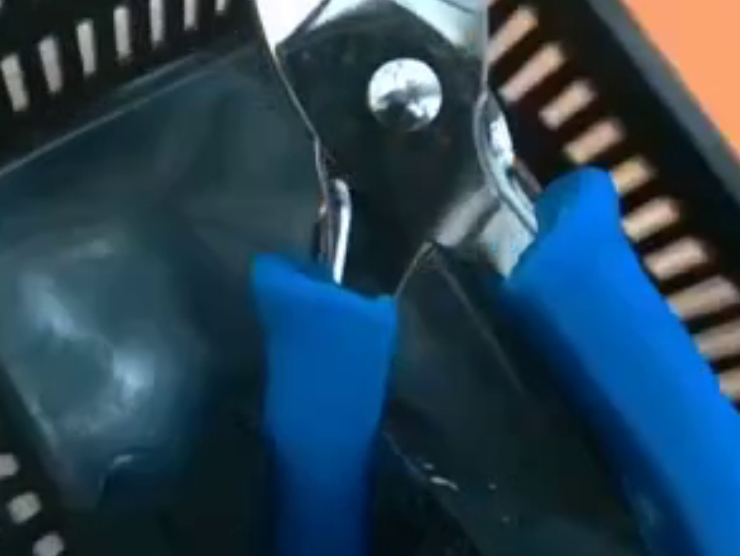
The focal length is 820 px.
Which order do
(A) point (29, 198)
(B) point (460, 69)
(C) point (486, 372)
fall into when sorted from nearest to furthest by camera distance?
(B) point (460, 69), (A) point (29, 198), (C) point (486, 372)

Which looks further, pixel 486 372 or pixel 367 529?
pixel 486 372

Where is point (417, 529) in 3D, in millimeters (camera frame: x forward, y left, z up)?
(77, -4, -23)

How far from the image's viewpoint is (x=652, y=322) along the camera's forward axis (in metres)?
0.10

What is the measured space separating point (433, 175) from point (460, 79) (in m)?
0.01

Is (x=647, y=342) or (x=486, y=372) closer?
(x=647, y=342)

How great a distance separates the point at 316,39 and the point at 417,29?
0.01 metres

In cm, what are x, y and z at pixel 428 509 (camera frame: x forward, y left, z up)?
(7.5, -0.5, -2.1)

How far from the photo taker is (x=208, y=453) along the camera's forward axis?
0.08 meters

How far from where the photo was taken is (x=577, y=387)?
103 mm

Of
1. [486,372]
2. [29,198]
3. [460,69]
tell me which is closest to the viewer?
[460,69]

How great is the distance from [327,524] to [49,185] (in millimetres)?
95

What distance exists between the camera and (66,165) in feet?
0.52

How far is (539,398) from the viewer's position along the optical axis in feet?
0.58

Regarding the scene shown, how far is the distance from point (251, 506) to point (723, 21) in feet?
0.69

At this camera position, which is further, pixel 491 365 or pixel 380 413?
pixel 491 365

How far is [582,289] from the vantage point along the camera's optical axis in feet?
0.32

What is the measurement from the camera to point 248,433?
91mm

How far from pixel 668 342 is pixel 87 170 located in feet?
0.36

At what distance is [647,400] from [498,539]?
4.0 centimetres

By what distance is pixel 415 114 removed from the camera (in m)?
0.09

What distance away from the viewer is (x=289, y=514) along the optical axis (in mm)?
95

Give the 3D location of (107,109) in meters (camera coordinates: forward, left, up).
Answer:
(0.163, 0.054, 0.035)
